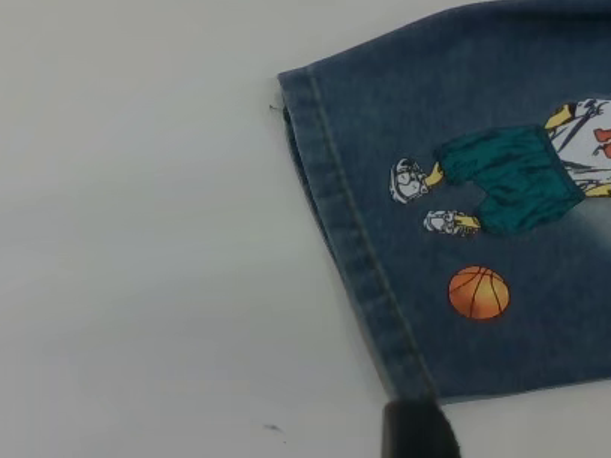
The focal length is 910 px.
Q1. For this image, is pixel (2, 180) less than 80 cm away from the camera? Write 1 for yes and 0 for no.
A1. 1

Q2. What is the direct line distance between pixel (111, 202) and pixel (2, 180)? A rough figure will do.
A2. 5 cm.

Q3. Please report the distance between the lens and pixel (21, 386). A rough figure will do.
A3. 37 cm.

